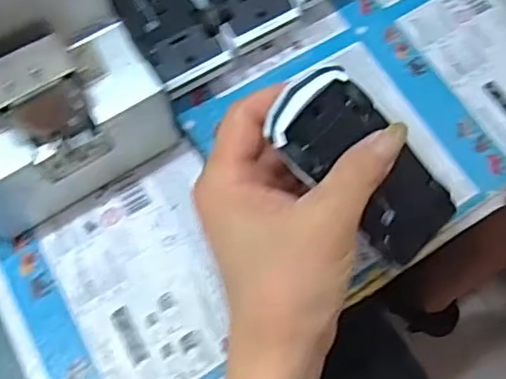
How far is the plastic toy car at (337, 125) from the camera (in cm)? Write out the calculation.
Edge pixels: (286, 85), (429, 242)
Actual size ~ 11.4 cm
Apparent size = sqrt((429 - 286)**2 + (242 - 85)**2) = 212 px
Focal length ~ 610 px
Depth = focal length * actual size / apparent size = 610 * 11.4 / 212 = 32.8 cm
